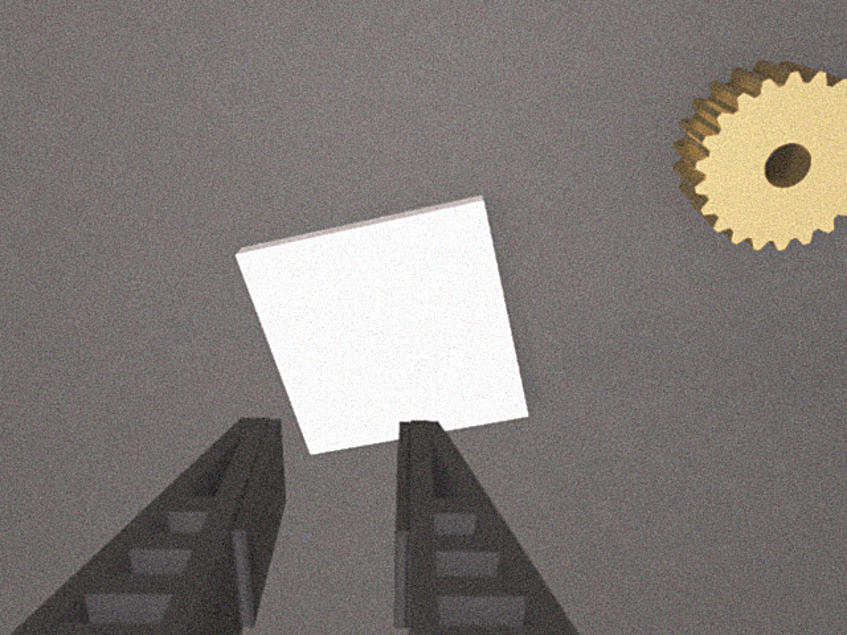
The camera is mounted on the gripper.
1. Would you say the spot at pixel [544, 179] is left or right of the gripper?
right
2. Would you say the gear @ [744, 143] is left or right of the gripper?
right
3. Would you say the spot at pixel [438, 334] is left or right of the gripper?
right
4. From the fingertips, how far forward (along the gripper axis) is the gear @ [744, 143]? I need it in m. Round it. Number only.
0.03
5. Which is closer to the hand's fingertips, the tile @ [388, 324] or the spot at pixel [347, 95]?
tile @ [388, 324]
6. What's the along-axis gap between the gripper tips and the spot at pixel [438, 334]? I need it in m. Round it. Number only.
0.05
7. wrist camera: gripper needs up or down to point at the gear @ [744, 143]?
up
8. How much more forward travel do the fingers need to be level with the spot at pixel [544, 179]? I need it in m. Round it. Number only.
0.05
